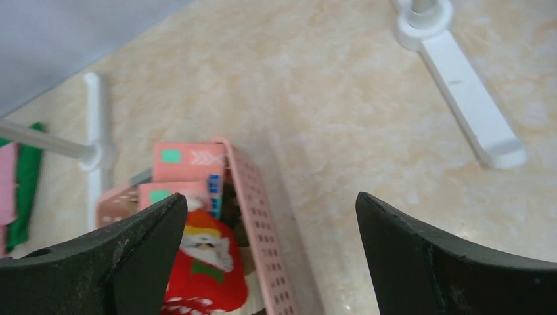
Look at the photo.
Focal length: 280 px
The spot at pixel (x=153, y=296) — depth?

109 mm.

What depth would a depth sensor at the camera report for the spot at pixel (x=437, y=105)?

313 mm.

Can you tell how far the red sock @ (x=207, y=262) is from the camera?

232 mm.

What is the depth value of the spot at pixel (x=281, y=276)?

292 mm.

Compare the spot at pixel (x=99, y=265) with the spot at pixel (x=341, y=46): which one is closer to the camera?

The spot at pixel (x=99, y=265).

